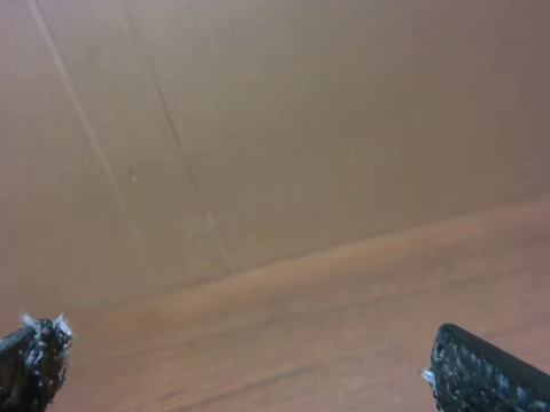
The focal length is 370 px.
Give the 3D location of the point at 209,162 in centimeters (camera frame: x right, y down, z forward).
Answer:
(-10.8, -7.2, 60.9)

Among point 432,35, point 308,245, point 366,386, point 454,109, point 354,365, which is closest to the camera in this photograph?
point 366,386

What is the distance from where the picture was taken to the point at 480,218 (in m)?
0.583

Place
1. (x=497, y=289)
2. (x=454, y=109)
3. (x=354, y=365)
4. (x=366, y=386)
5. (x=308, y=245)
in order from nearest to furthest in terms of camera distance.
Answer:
(x=366, y=386) → (x=354, y=365) → (x=497, y=289) → (x=454, y=109) → (x=308, y=245)

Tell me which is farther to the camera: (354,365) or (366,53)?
(366,53)

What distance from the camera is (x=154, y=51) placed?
0.554 meters

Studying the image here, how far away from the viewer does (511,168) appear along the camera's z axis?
602 mm

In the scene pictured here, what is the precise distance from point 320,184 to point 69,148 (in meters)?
0.426

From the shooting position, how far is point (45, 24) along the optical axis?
0.544 m

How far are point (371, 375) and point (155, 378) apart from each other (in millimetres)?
277

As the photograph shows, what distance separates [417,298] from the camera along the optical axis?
1.519 feet

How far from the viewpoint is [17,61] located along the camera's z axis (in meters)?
0.563

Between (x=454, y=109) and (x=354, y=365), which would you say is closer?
(x=354, y=365)

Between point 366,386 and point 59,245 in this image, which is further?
point 59,245

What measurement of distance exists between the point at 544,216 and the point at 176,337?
0.552 metres

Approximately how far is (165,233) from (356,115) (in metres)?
0.378

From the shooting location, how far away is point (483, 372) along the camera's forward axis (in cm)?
7.7

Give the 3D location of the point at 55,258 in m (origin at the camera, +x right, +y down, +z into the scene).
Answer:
(-0.414, 0.100, 0.677)

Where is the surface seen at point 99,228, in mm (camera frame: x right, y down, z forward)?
(-318, 41, 655)

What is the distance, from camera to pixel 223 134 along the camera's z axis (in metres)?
0.593

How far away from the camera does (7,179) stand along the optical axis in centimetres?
62.9

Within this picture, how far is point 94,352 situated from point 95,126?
14.38 inches

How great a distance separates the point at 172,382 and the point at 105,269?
0.310 meters
